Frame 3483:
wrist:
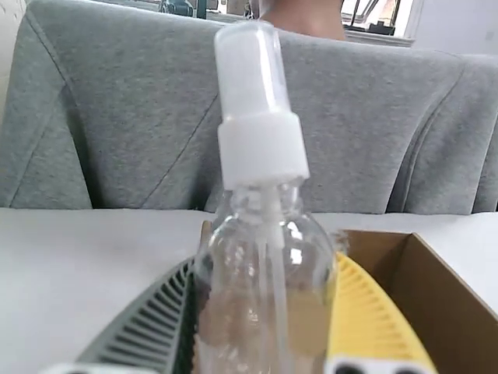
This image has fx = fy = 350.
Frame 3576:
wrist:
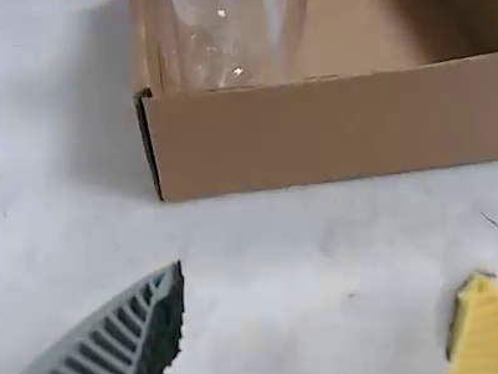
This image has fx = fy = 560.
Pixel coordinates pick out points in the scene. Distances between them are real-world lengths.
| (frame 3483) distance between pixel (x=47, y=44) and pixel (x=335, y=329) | 31.2cm. |
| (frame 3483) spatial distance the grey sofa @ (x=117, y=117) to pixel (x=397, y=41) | 232.0cm. |
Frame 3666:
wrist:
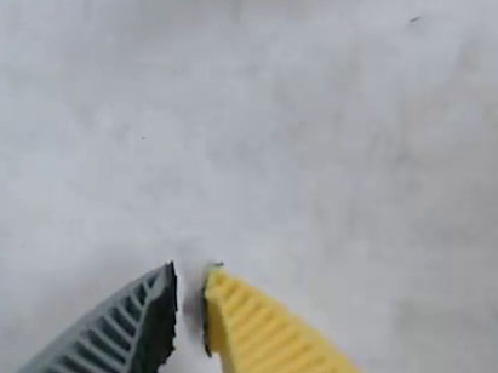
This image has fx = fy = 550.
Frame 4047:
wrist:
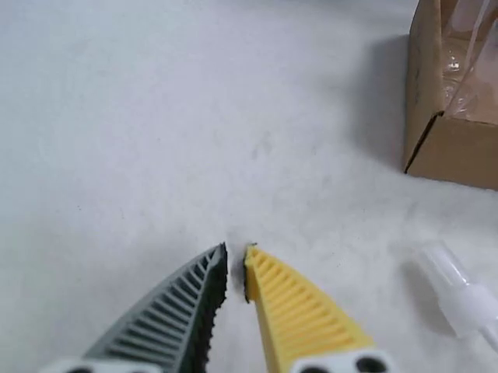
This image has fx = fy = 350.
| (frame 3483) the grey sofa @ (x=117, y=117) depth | 31.8cm. |
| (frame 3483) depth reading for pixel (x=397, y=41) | 220.6cm. |
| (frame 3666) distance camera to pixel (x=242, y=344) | 10.8cm. |
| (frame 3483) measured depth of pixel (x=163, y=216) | 35.3cm. |
